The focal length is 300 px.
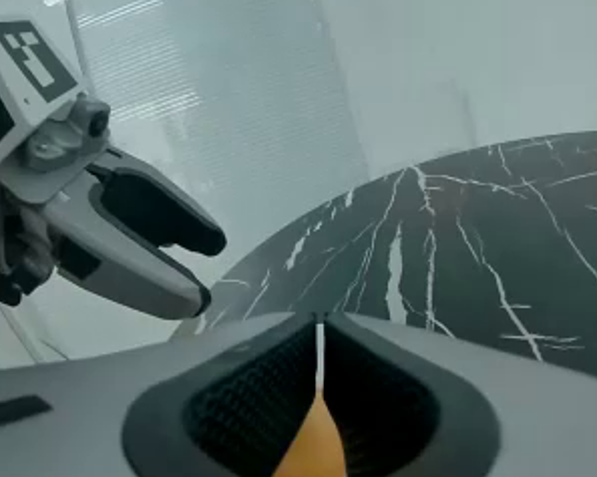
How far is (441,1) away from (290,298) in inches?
38.41

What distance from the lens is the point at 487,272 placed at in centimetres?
25.5

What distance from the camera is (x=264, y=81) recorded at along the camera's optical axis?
3.960 feet

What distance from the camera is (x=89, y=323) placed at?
52.50 inches

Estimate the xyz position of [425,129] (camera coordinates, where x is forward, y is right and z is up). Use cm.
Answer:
(104.6, 48.7, 40.3)

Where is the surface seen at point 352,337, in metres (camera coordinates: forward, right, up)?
(0.096, 0.017, -0.031)

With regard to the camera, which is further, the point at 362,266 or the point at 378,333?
the point at 362,266

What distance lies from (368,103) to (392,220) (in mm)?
1006

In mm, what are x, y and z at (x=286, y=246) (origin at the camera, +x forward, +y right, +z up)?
(473, -19, -13)

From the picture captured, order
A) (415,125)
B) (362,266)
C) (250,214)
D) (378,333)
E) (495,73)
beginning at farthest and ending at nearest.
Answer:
1. (250,214)
2. (415,125)
3. (495,73)
4. (362,266)
5. (378,333)

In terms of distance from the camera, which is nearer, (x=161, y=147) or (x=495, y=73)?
(x=495, y=73)

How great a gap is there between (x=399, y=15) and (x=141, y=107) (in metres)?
1.166

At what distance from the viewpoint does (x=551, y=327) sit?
180mm

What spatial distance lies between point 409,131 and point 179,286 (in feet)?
3.864

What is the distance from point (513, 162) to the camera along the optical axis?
1.376 feet

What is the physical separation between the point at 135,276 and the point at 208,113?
1.278 meters

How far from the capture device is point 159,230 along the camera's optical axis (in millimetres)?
223

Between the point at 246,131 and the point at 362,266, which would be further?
the point at 246,131

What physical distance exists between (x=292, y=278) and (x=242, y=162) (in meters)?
1.070

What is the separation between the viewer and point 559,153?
0.372m

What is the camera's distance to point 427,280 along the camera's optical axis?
28.3 cm

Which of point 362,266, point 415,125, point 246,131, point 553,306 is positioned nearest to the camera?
point 553,306

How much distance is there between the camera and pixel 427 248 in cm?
32.8
